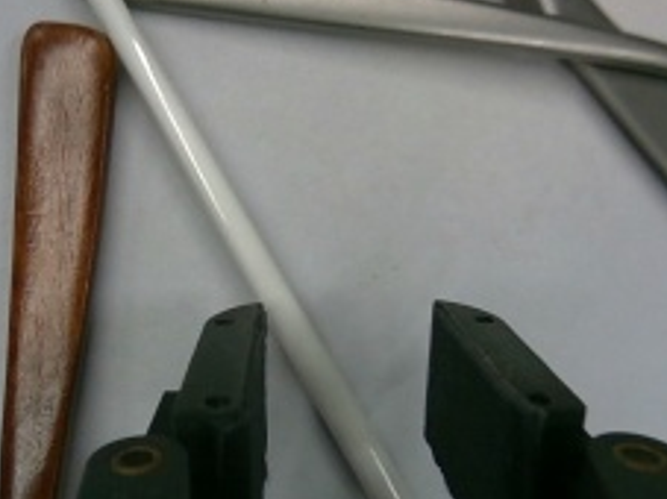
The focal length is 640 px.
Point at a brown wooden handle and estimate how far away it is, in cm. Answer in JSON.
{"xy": [66, 57], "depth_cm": 11.0}
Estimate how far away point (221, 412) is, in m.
0.070
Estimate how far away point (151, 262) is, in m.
0.117
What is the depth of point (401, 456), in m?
0.123
